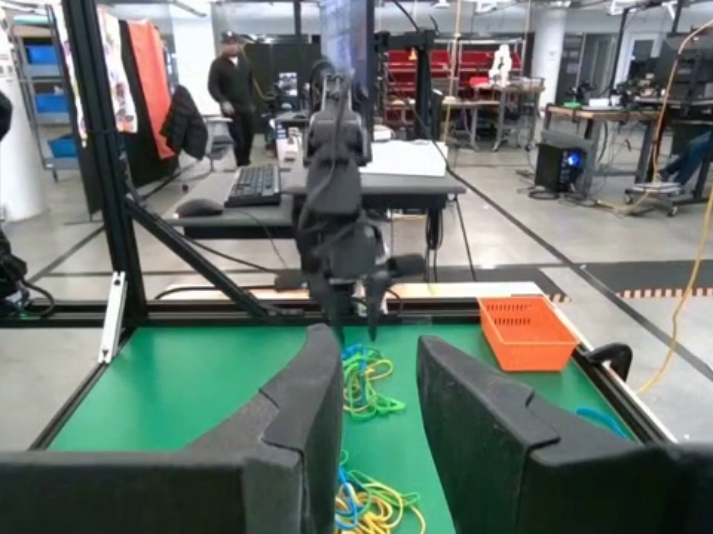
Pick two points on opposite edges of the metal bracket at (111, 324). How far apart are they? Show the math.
Actual size ≈ 14.7 cm
Edge pixels: (105, 363), (121, 272)
Size in the image = √((121 - 105)² + (363 - 272)²) = 92 px
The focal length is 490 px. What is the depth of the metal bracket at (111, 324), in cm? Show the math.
Distance from the camera = focal length · actual size / size in the image = 490 · 14.7 / 92 = 78.3 cm
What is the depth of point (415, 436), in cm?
58.7
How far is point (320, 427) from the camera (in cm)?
6.8
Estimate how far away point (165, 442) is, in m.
0.576
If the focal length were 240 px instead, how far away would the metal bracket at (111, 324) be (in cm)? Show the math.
Distance from the camera = focal length · actual size / size in the image = 240 · 14.7 / 92 = 38.3 cm
